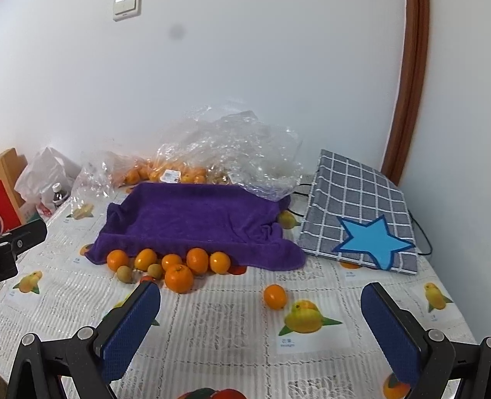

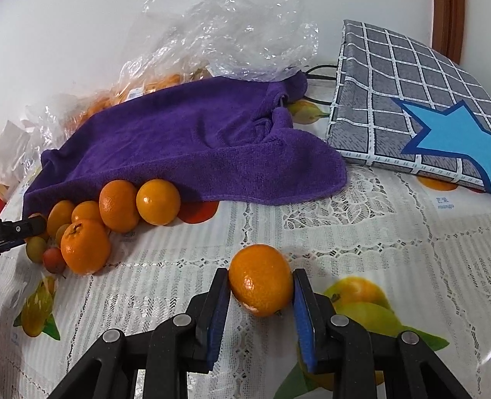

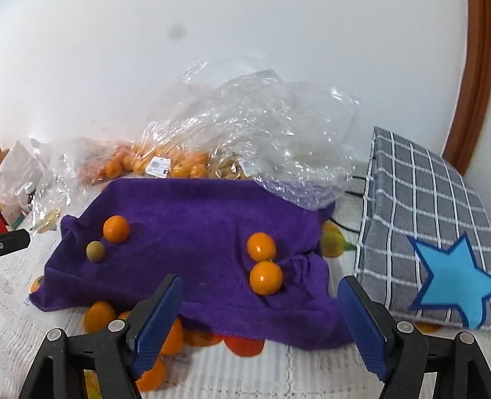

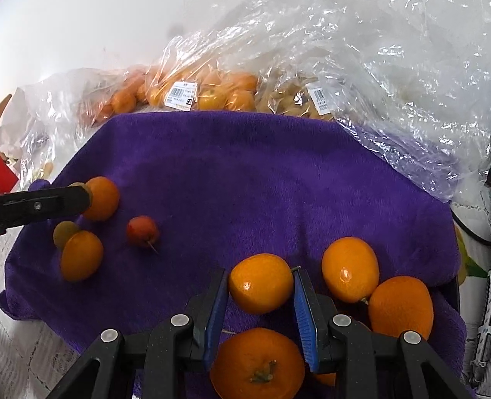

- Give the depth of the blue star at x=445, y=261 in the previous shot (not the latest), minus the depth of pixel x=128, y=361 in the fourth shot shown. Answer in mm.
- 151 mm.
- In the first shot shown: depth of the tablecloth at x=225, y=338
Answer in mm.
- 259 mm.
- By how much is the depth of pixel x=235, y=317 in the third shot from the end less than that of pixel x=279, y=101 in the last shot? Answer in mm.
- 106 mm.
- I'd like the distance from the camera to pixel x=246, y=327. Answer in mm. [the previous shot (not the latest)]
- 185 mm.
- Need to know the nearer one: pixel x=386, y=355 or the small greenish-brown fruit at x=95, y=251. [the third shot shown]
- Pixel x=386, y=355.
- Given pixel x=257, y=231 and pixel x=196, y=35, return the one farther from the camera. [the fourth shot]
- Pixel x=196, y=35.
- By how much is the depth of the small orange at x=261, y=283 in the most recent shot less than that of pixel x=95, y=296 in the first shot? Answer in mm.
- 194 mm.
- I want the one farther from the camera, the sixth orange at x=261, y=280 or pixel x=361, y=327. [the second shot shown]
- The sixth orange at x=261, y=280.
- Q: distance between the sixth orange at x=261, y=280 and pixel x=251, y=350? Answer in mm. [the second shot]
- 39 mm.
